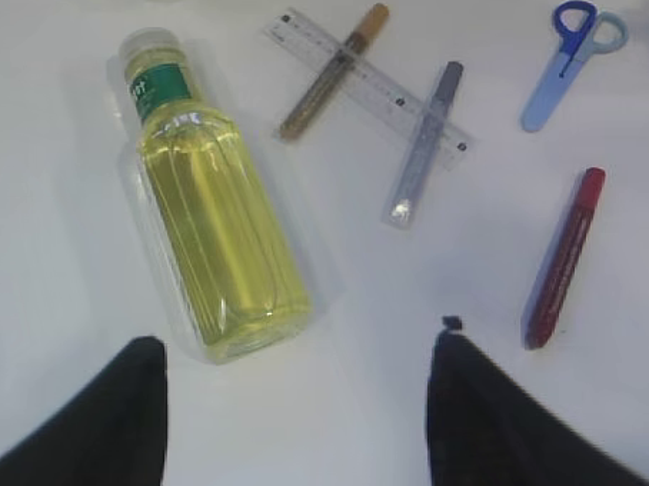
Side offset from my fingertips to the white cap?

8.8 cm to the left

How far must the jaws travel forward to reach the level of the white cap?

33.5 cm

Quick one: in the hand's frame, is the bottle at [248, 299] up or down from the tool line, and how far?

10.2 cm down

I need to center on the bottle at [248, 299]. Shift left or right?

Left

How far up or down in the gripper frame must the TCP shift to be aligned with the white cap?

0.9 cm up

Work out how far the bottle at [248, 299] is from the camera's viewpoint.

35.3 cm

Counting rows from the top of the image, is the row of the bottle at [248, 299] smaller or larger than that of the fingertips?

Smaller

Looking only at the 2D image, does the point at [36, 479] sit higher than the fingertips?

No

